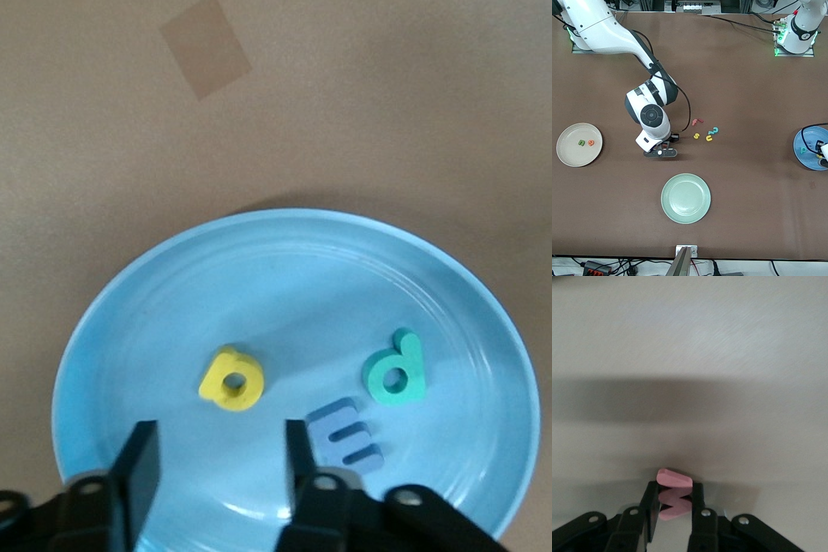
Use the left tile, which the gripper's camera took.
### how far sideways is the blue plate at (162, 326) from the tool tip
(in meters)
left 0.027 m

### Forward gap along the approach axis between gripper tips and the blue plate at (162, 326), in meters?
about 0.035 m

